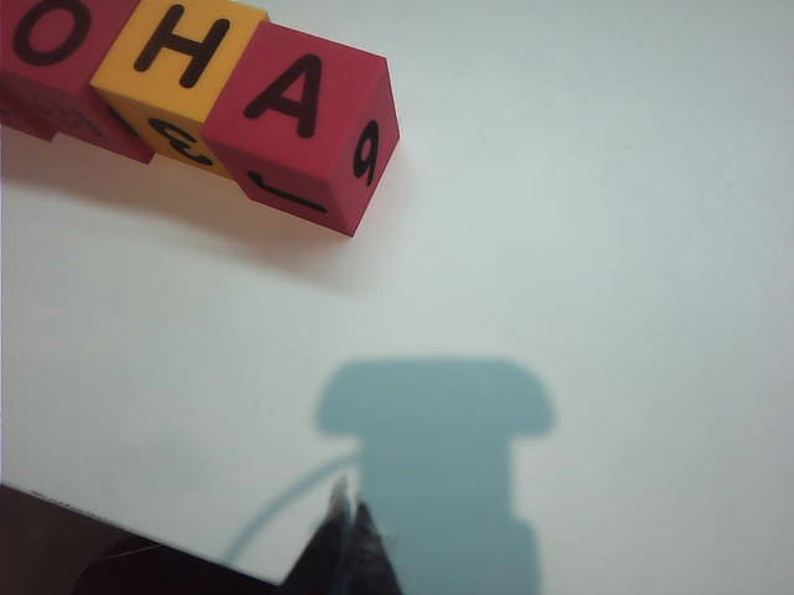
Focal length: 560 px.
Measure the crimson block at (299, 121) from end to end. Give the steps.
True size ~ 7.0 cm
Endpoints: (223, 93), (390, 155)
Size in pixels = sqrt((390 - 223)**2 + (155 - 93)**2) = 178 px
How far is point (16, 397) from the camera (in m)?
0.227
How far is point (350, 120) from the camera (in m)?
0.191
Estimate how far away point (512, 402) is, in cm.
21.2
